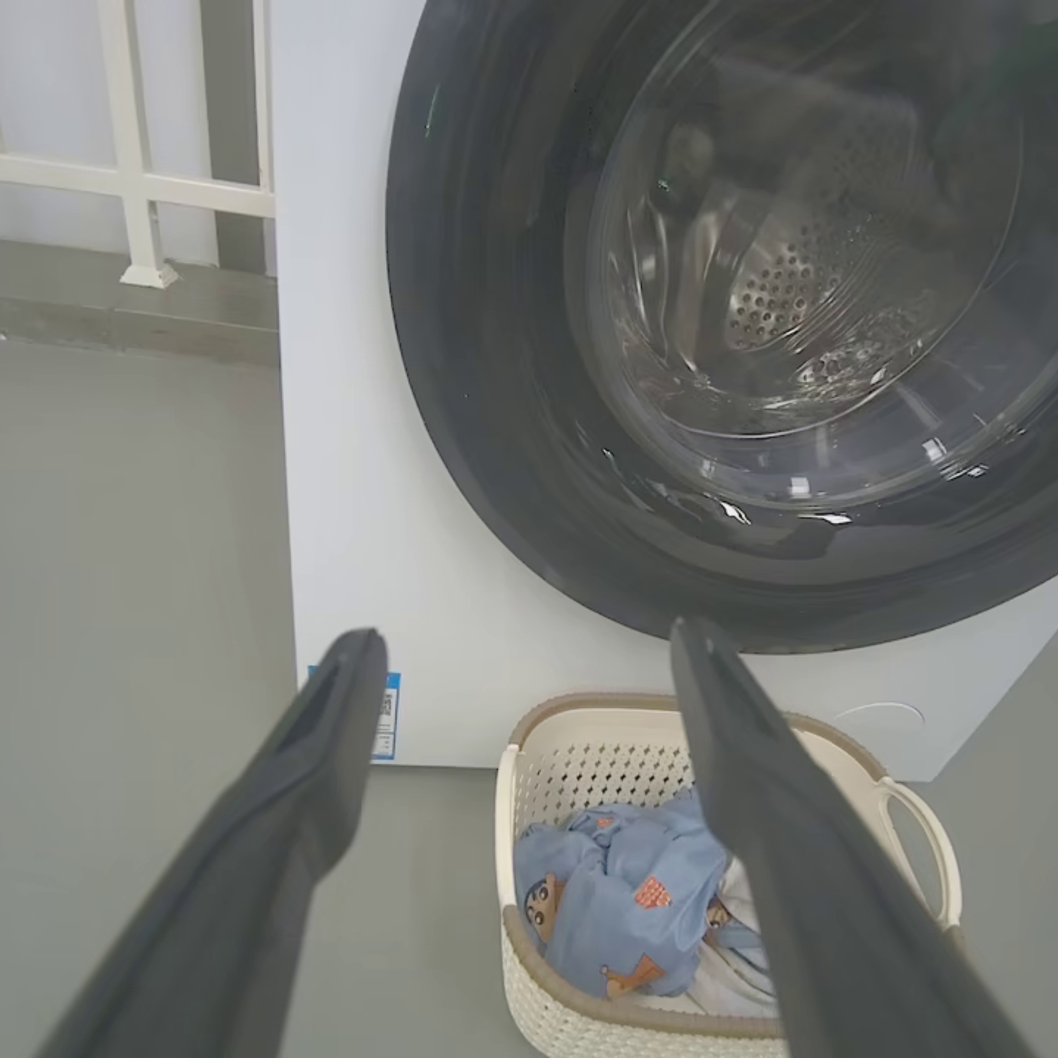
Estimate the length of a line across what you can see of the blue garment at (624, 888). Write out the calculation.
Real size ≈ 12.7 cm
Endpoints: (610, 806), (642, 988)
Size in pixels = √((642 - 610)² + (988 - 806)²) = 185 px
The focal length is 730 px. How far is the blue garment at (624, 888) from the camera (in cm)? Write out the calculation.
Distance from the camera = focal length · real size / size in pixels = 730 · 12.7 / 185 = 50.1 cm
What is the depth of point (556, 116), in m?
0.32
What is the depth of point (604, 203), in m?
0.37
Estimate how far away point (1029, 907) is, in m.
0.59
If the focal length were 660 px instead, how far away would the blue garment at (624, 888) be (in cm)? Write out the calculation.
Distance from the camera = focal length · real size / size in pixels = 660 · 12.7 / 185 = 45.3 cm
